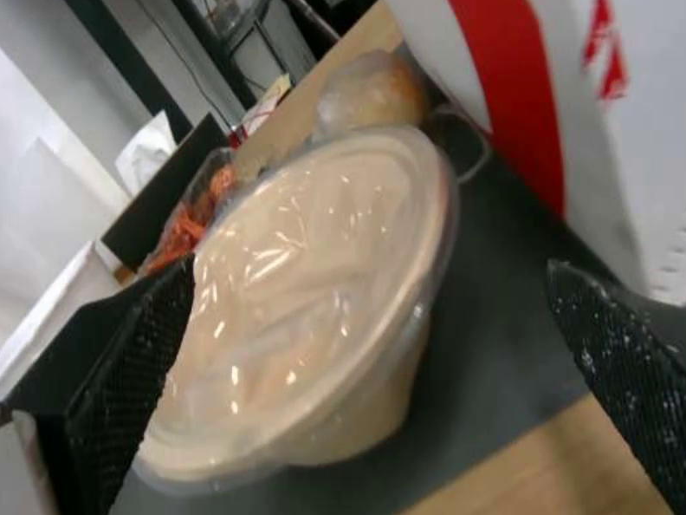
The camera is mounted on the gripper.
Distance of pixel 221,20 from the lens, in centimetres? 168.1 centimetres, roughly.
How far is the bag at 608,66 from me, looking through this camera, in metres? Its depth is about 0.090 metres.
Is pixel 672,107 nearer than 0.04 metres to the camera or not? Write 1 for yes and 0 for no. 0
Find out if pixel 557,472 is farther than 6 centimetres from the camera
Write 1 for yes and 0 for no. 1
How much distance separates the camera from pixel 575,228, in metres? It's about 0.149 metres away.
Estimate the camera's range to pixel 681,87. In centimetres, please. Its depth is about 9.2 centimetres.
